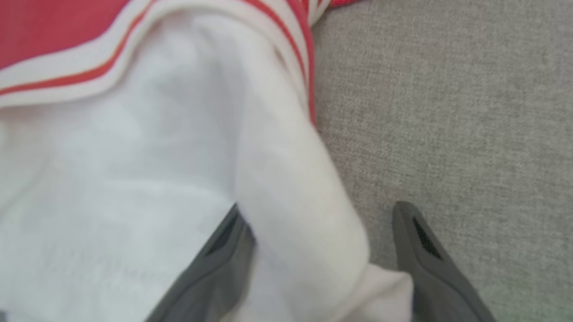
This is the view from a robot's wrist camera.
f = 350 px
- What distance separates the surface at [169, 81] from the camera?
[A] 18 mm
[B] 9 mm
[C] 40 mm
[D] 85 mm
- D
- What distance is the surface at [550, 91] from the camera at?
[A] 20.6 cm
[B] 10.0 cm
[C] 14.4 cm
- B
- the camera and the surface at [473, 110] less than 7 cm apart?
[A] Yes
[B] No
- B
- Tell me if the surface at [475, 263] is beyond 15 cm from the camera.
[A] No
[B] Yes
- A
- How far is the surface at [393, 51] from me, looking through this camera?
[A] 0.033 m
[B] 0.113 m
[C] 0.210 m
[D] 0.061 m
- B
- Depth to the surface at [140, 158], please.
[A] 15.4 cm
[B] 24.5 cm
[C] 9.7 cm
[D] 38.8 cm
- C
